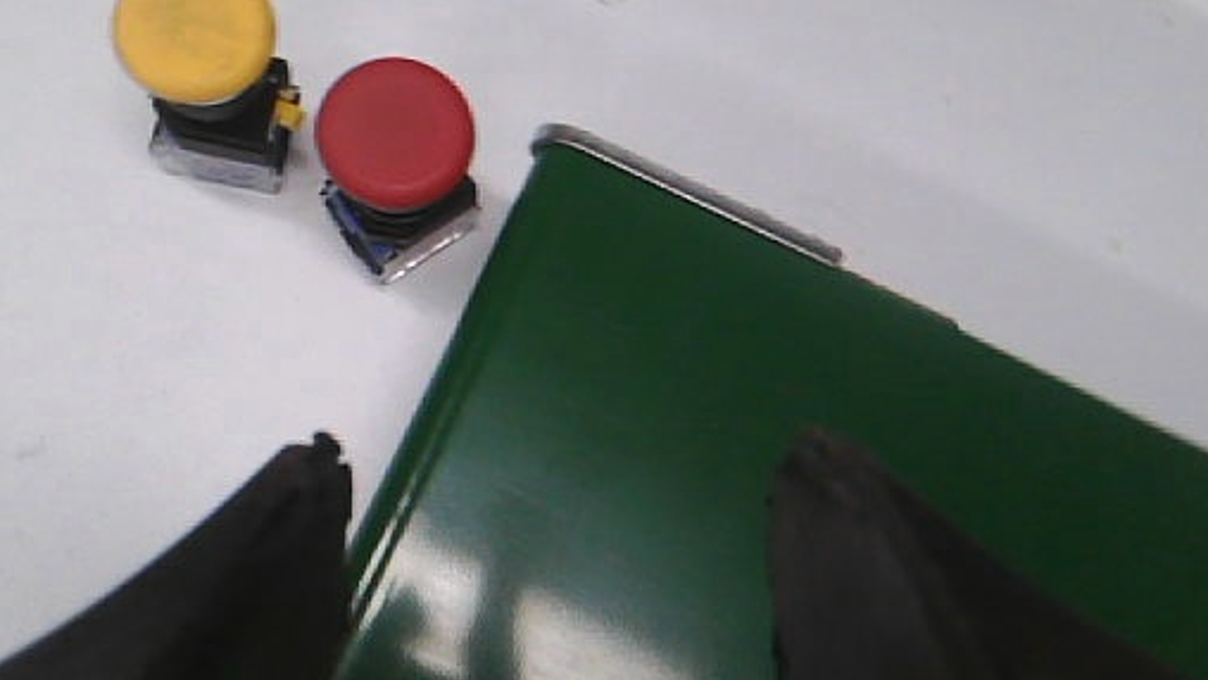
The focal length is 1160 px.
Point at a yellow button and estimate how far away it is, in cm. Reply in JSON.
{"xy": [193, 22], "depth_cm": 28.0}
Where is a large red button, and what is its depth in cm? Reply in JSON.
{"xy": [393, 129], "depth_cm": 27.7}
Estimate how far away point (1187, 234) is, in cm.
38.3
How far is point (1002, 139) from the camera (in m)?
0.384
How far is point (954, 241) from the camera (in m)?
0.370
